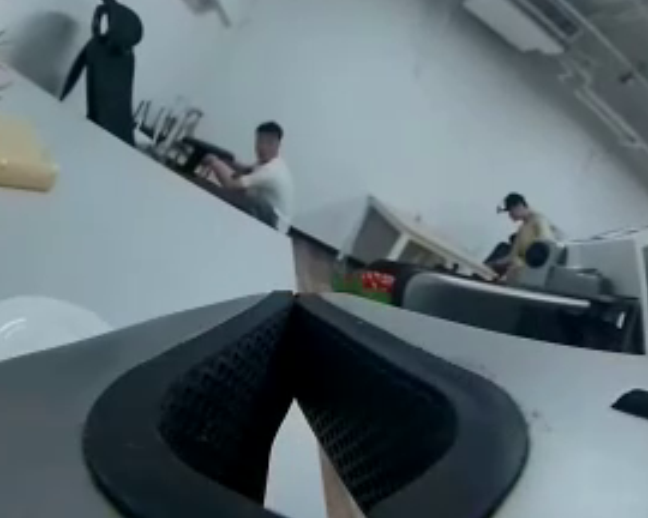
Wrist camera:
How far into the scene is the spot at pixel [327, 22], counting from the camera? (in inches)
109.3 in

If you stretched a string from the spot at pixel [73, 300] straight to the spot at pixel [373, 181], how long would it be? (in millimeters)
3340 mm

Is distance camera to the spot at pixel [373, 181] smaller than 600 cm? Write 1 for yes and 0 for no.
1

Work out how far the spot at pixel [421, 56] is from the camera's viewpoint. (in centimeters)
303.8 cm

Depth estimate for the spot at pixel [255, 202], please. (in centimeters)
245.5 cm

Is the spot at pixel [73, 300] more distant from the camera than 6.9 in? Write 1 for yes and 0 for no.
1

